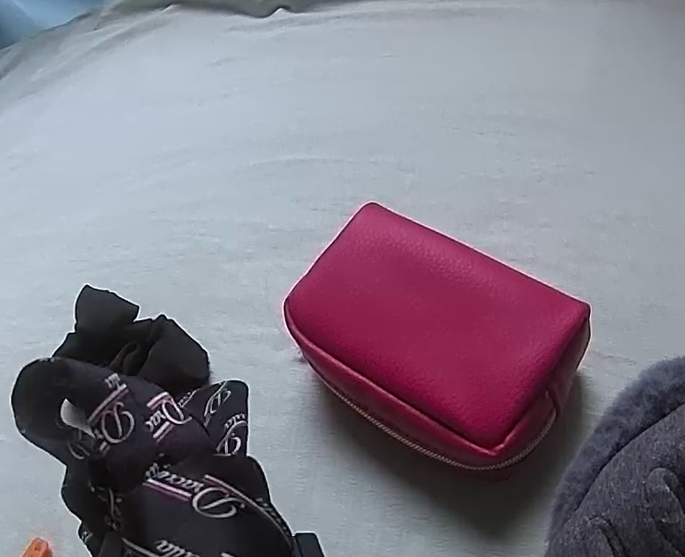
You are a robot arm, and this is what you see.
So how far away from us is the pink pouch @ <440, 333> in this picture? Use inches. 6.8 inches
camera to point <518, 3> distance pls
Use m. 0.364 meters
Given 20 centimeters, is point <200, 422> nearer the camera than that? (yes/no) yes
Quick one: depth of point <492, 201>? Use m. 0.251 meters
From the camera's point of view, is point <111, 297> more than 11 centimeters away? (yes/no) yes
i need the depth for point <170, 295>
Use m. 0.257 meters
